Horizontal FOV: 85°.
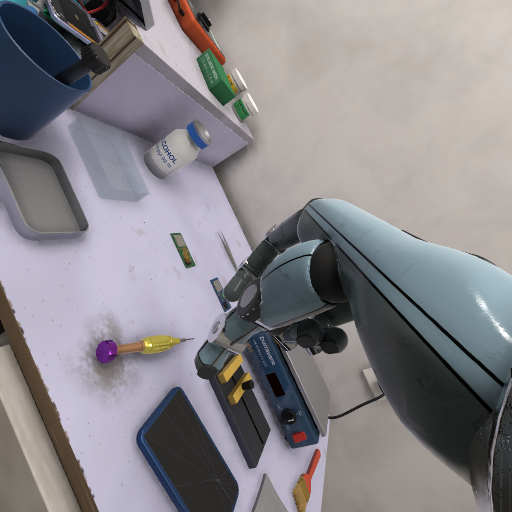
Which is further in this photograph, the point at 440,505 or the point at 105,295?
the point at 440,505

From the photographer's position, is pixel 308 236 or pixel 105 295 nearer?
pixel 308 236

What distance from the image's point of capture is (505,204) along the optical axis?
21.71 inches

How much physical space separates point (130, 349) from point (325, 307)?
0.732 ft

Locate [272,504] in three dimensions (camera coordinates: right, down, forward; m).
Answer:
(0.021, 0.324, 0.362)

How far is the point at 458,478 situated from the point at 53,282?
89.2 cm

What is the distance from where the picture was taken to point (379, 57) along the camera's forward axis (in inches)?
23.32

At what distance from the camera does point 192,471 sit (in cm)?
27.4

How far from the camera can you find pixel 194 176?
1.962 feet

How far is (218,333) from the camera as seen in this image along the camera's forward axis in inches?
6.06

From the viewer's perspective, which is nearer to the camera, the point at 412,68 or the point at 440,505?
the point at 412,68

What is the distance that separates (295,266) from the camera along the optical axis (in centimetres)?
11.2

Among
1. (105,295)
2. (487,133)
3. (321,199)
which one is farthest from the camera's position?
(487,133)

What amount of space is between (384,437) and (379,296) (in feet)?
2.608

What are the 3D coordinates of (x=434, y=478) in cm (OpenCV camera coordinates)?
(41.8, 52.1, 65.0)

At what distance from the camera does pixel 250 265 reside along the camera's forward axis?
0.214 m

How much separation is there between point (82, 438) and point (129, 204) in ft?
0.877

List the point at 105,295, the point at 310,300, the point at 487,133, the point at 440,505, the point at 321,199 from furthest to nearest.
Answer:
the point at 440,505 → the point at 487,133 → the point at 105,295 → the point at 321,199 → the point at 310,300

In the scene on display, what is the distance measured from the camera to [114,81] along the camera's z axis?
1.130 feet

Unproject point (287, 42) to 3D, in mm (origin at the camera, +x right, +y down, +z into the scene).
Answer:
(74, -498, 648)

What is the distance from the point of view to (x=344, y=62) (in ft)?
2.016

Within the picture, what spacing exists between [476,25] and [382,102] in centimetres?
20.0

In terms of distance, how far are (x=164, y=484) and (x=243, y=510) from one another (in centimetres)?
13.4
